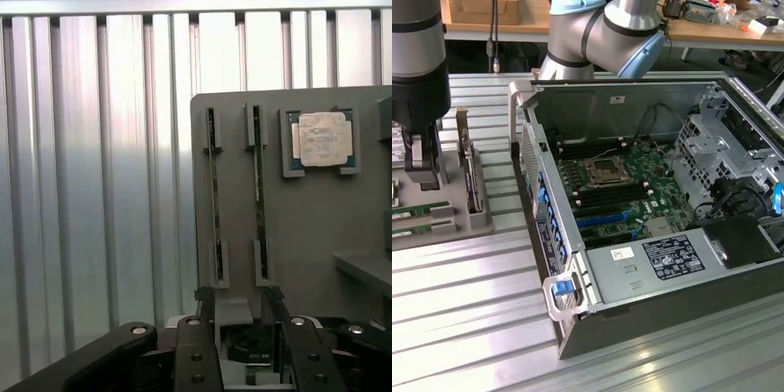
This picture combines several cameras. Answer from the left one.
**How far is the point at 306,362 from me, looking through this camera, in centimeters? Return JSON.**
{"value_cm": 8.0}

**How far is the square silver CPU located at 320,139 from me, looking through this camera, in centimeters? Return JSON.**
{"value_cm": 25.2}

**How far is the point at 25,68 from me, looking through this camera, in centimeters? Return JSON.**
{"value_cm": 29.0}

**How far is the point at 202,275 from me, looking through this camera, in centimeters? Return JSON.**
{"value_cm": 27.5}

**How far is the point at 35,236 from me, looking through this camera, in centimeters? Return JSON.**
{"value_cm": 29.0}

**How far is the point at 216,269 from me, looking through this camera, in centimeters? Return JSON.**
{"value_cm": 25.1}

